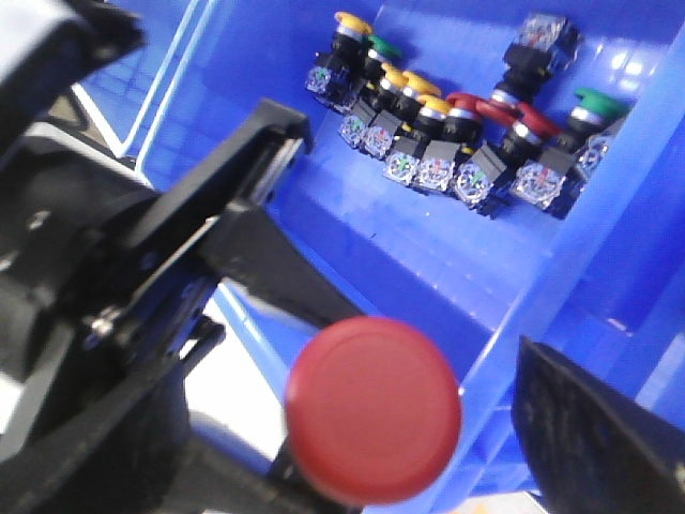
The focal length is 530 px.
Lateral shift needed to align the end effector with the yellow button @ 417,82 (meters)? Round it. Right by 0.06 m
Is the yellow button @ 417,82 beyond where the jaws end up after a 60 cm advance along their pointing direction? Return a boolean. False
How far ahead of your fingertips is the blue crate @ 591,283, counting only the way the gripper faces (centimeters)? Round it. 6 cm
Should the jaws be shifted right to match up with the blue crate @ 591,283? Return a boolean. True
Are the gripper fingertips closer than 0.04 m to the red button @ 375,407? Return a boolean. True
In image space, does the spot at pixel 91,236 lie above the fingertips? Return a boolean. True
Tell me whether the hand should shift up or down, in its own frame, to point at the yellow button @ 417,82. Up
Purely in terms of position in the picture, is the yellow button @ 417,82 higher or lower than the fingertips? Higher
